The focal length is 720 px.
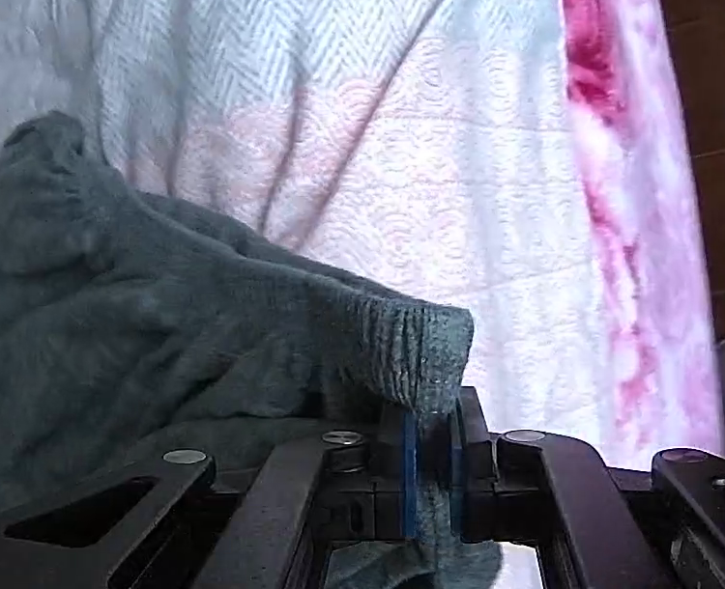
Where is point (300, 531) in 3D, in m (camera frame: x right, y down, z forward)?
(-0.007, 0.026, 0.075)

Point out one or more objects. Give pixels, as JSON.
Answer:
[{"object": "grey-green knit garment", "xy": [123, 325]}]

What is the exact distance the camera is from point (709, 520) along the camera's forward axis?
0.070m

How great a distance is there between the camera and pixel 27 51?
0.423m

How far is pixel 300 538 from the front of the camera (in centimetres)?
7.4

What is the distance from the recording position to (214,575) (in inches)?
2.63

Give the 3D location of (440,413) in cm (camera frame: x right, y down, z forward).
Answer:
(1.2, 1.9, 11.5)

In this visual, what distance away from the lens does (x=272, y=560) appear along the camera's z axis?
69 millimetres

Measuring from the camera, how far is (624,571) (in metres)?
0.064

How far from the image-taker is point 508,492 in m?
0.095

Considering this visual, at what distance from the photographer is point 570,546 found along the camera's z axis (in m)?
0.070
